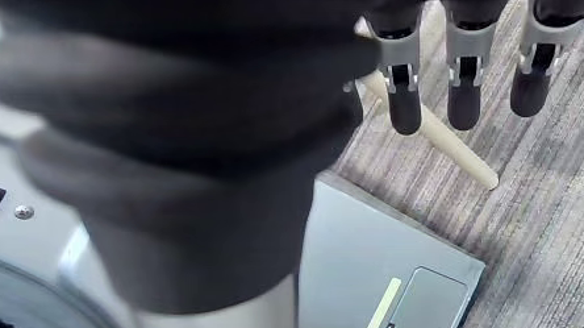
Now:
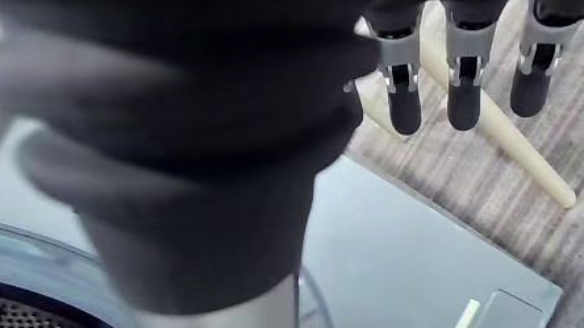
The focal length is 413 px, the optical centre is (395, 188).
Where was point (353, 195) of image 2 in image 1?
hidden
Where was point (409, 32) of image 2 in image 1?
on the gripper
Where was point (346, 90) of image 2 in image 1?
on the gripper
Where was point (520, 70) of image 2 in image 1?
on the gripper
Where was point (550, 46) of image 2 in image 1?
on the gripper
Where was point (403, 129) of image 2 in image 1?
on the gripper
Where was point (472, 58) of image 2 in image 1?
on the gripper
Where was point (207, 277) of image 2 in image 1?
on the gripper
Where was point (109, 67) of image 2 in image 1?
on the gripper
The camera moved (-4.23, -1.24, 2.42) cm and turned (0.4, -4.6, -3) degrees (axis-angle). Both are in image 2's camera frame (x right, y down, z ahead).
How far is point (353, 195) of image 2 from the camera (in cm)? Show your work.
In image 1: hidden, so can't triangulate
Estimated depth ≈ 29.8 cm
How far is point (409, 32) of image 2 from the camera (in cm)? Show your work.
In image 1: it moves with the camera, so can't triangulate
Estimated depth ≈ 14.3 cm
